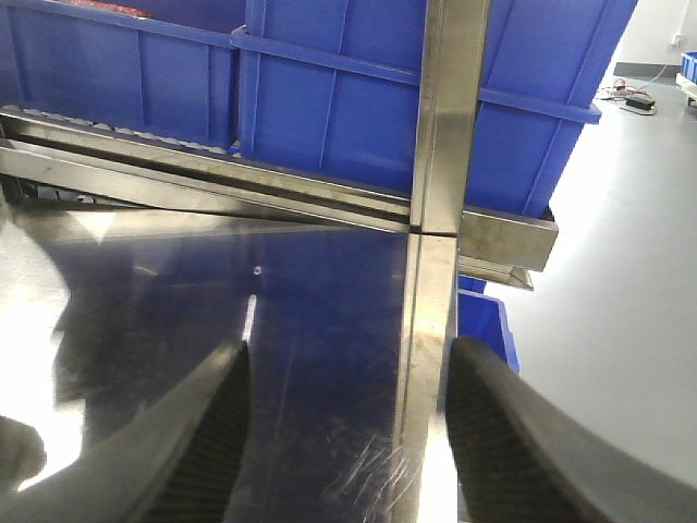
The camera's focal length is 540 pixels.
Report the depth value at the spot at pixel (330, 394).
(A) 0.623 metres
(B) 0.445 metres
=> B
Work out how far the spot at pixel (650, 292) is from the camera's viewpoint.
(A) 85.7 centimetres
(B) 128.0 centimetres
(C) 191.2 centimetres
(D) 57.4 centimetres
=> C
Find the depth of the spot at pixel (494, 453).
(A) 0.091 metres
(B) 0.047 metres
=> A
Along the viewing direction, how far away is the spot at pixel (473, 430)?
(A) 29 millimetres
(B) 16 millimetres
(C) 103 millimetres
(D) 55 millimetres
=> C
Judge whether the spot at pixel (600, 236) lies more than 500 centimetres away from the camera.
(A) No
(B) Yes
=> A
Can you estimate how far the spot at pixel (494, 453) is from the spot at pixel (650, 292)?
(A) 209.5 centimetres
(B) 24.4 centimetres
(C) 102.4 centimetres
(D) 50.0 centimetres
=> A
